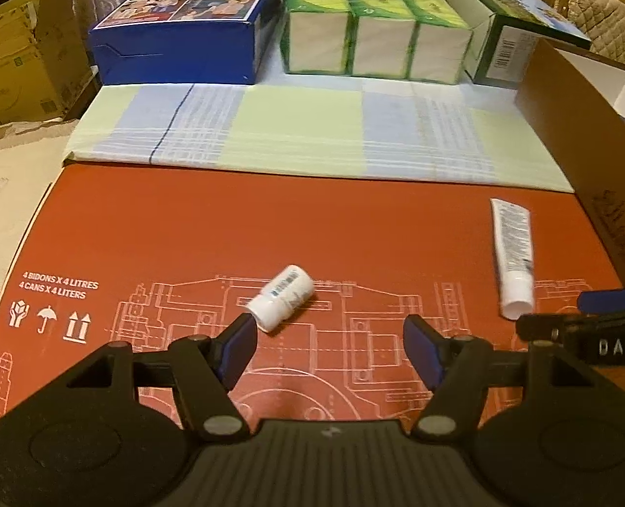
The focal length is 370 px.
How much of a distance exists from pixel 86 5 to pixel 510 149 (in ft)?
5.77

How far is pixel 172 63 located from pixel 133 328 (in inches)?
12.91

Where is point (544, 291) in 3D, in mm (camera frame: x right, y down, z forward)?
(212, 39, 285)

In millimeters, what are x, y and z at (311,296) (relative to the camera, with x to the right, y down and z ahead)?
(-1, 33, 277)

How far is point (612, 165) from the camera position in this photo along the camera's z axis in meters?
0.28

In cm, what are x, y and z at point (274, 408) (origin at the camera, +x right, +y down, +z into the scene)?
(-2.6, 10.4, 22.9)

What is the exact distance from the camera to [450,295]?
28.2 centimetres

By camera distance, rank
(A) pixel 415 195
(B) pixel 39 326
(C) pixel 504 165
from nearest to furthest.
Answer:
(B) pixel 39 326 → (A) pixel 415 195 → (C) pixel 504 165

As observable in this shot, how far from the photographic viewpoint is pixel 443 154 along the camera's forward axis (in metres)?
0.37

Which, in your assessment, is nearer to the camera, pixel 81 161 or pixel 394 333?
pixel 394 333

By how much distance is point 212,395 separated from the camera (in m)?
0.07

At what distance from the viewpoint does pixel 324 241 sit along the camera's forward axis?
306mm

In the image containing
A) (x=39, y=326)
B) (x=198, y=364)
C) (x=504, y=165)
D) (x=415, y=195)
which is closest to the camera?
(x=198, y=364)

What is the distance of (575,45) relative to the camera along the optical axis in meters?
0.38

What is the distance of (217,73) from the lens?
1.327 ft

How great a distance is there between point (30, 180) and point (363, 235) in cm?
83.2

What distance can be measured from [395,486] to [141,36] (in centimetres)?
48.4

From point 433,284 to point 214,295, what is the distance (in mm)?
175

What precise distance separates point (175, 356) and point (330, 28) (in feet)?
1.39

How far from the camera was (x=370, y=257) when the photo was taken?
11.80 inches

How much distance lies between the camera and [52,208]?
308 mm

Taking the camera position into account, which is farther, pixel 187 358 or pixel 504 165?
pixel 504 165

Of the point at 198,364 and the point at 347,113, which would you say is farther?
the point at 347,113
